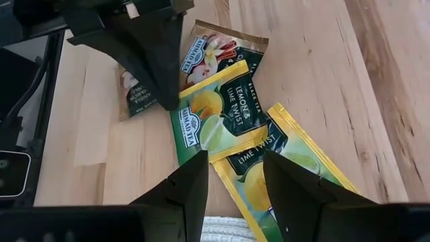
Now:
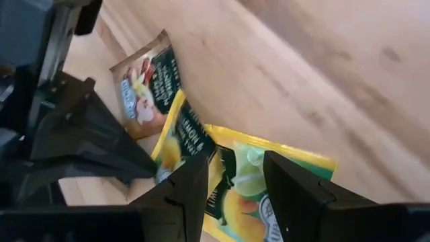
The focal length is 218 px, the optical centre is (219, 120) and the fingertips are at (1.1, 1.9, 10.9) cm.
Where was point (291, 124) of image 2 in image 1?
[342, 149]
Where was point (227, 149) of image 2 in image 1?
[282, 132]
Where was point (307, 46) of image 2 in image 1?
[389, 107]
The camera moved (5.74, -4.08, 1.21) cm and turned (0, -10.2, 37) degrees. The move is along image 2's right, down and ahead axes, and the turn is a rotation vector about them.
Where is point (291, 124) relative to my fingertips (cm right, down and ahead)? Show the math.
Same point in image 1: (342, 149)
Lens distortion: small
With the camera's turn undone = (342, 149) rotated by (0, 10.2, -37) degrees = (388, 49)
Shift in x = 388 - 291 = 97 px
Pixels from centre = 388 - 219 = 169 px
Depth = (focal length * move right - pixels from centre * move ahead) / shift = (218 * 5.74 - 169 * 1.21) / 97 = (1251.32 - 204.49) / 97 = 1046.83 / 97 = 10.8 cm
Right of the camera = (x - centre x) * depth / focal length = (291 - 219) * 10.8 / 218 = 3.6 cm
Down from the camera = (y - centre y) * depth / focal length = (124 - 120) * 10.8 / 218 = 0.2 cm
From the fingertips = (right, down, depth) - fingertips = (3.6, 0.2, 10.8) - (1.1, 1.9, 10.9) = (2.5, -1.7, -0.1) cm
Would closing now pinch that exact spot? maybe
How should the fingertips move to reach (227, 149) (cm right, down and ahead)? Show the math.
Same point in image 1: (282, 132)
Lens distortion: small
With the camera's turn undone = (282, 132) rotated by (0, 10.2, -37) degrees = (318, 77)
Shift in x = 318 - 227 = 91 px
Pixels from centre = 318 - 219 = 99 px
Depth = (focal length * move right - pixels from centre * move ahead) / shift = (218 * 5.74 - 99 * 1.21) / 91 = (1251.32 - 119.79) / 91 = 1131.53 / 91 = 12.4 cm
Right of the camera = (x - centre x) * depth / focal length = (227 - 219) * 12.4 / 218 = 0.5 cm
Down from the camera = (y - centre y) * depth / focal length = (149 - 120) * 12.4 / 218 = 1.6 cm
From the fingertips = (right, down, depth) - fingertips = (0.5, 1.6, 12.4) - (1.1, 1.9, 10.9) = (-0.6, -0.3, 1.5) cm
Would closing now pinch that exact spot? maybe
